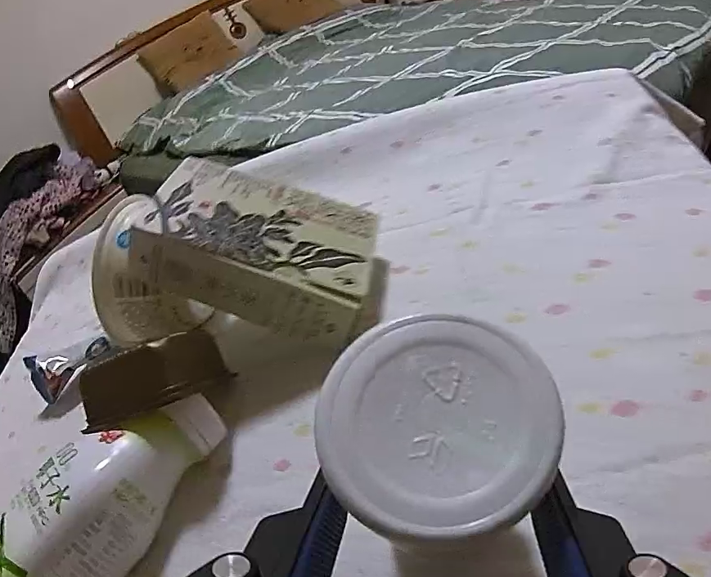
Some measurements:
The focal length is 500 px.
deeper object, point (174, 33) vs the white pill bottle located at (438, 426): Point (174, 33)
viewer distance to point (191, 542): 190 millimeters
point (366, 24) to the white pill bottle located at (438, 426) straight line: 2678 millimeters
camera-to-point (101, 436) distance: 194 millimeters
